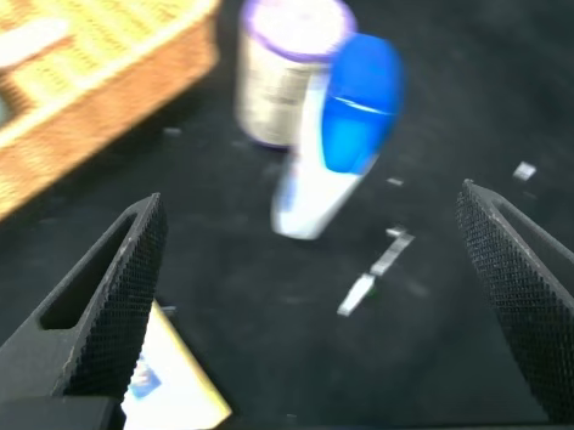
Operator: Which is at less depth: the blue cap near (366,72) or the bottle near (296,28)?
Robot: the blue cap
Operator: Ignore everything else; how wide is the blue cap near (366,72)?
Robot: about 3.0cm
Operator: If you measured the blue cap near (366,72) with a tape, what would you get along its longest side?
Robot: about 6.1cm
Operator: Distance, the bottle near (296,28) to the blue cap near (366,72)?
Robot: about 8.8cm
